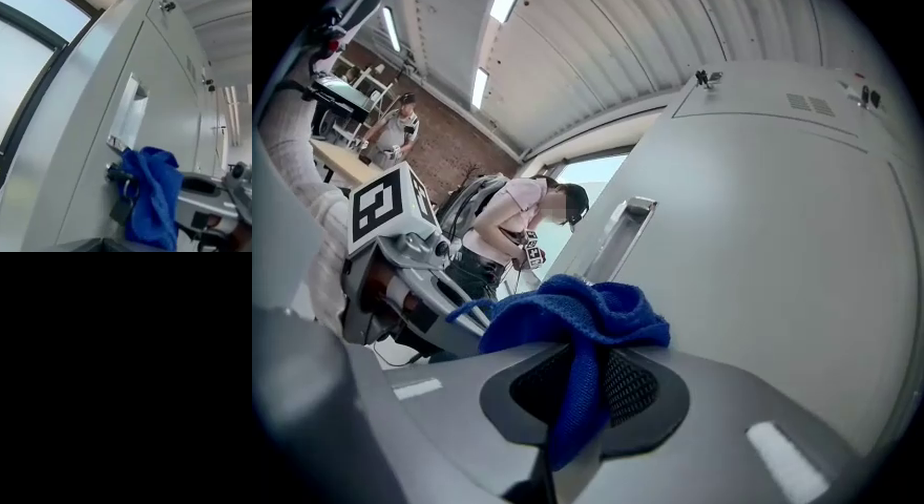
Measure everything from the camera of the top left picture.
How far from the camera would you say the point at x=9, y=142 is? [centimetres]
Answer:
56.3 centimetres
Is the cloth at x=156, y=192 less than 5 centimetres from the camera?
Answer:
no
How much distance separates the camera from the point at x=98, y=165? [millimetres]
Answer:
130 millimetres
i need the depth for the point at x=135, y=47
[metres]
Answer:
0.213 metres
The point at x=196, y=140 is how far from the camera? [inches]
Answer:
14.6 inches
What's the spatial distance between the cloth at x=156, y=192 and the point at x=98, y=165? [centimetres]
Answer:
6.0 centimetres
